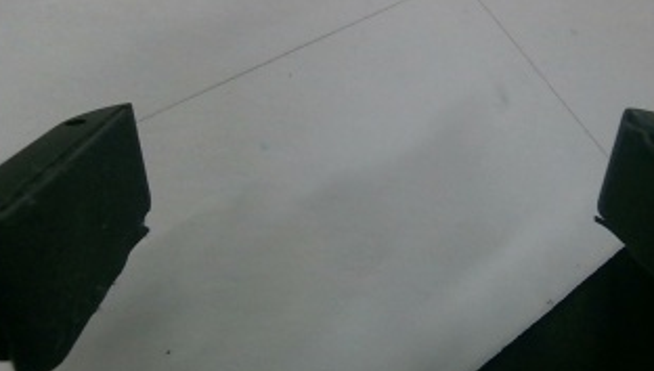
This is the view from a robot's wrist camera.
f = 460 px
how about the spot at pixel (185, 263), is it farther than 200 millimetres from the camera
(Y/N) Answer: N
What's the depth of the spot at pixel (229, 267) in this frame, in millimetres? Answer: about 122 millimetres
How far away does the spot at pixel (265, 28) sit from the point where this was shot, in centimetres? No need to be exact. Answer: about 15 centimetres
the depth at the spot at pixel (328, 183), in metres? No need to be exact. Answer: about 0.13 metres
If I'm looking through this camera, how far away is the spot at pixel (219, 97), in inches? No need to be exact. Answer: about 5 inches
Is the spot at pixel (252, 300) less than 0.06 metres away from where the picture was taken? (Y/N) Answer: N
